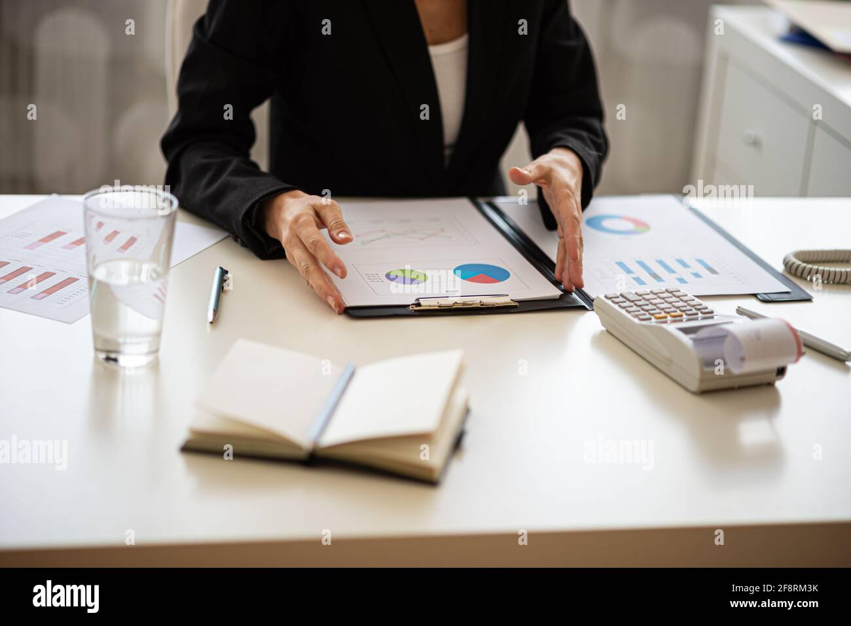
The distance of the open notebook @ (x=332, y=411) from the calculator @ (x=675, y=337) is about 1.0 feet.
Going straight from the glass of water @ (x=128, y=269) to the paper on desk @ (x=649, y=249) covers 1.9 feet.
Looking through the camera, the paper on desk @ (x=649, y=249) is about 4.8 feet away.
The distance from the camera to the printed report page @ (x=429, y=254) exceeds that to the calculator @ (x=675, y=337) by 0.7 feet.
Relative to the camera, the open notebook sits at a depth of 3.6 feet.
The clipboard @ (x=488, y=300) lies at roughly 4.3 feet from the camera.
